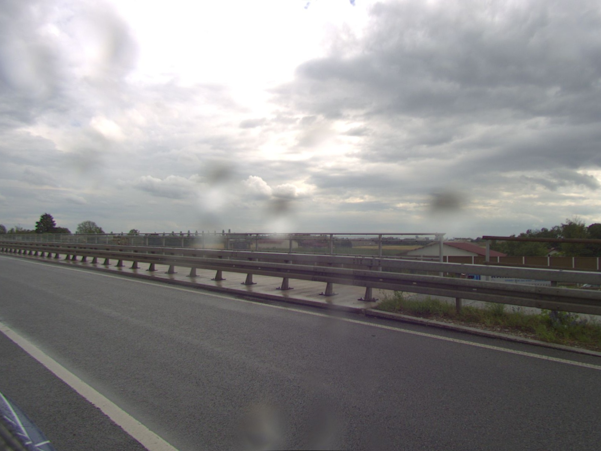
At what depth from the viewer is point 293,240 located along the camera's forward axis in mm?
13173

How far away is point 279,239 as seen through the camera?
1360 cm

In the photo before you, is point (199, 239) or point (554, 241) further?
point (199, 239)

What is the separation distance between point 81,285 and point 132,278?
1817 millimetres

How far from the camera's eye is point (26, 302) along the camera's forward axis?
8.10m

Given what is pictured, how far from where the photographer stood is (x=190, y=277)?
37.9ft

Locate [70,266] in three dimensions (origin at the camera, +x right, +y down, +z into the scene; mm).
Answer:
(-10110, 1760, 16691)

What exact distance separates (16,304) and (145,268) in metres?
6.75

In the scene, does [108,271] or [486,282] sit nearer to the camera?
[486,282]

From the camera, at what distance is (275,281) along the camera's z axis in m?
10.5

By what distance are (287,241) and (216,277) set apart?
11.3 ft

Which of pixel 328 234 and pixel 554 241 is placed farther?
pixel 328 234

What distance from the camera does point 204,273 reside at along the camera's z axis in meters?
12.6

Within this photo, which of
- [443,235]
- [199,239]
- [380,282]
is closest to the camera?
[380,282]

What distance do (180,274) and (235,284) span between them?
3.67 m

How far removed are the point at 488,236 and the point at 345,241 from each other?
13.7 ft

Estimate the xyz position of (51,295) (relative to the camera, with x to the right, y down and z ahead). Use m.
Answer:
(-5.89, 1.61, 9.01)

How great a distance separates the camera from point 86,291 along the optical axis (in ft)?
31.5

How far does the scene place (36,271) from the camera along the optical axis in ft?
48.9

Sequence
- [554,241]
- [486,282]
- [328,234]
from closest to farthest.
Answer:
[486,282]
[554,241]
[328,234]

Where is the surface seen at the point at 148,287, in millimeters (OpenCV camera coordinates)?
(-4035, 1608, 10068)

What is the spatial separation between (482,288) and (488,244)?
11.4 ft

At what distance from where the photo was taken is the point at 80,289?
32.6ft
